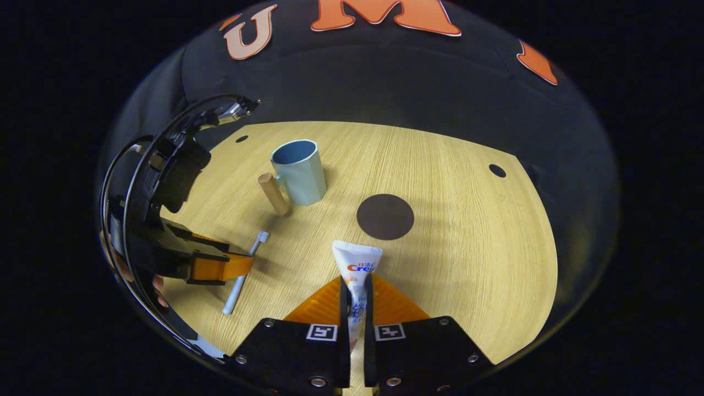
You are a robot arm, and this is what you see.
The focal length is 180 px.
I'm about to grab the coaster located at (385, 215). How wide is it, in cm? That'd be about 8.3 cm.
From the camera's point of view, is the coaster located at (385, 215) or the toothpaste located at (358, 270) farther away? The coaster is further.
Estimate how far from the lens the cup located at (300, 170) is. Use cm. 21.3 cm or so.
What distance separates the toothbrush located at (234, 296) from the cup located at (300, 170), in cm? Best guess: 21.7 cm.
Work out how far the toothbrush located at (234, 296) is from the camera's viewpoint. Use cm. The camera is 16.2 cm from the toothbrush located at (234, 296).
